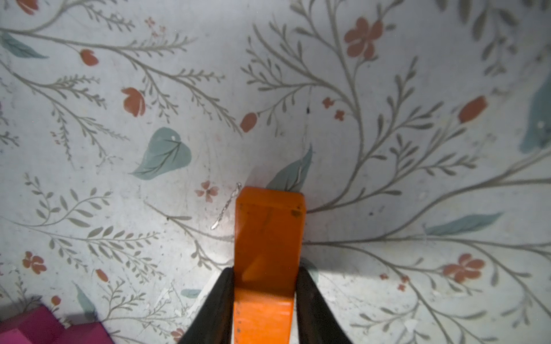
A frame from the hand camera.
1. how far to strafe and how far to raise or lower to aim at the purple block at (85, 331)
left by 12.2 cm; down by 6.1 cm
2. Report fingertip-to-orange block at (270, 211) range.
3.9 cm
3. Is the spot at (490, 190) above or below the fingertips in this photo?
above
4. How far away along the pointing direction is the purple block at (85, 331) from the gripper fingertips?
0.7 cm
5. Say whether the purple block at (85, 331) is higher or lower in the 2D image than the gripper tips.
lower
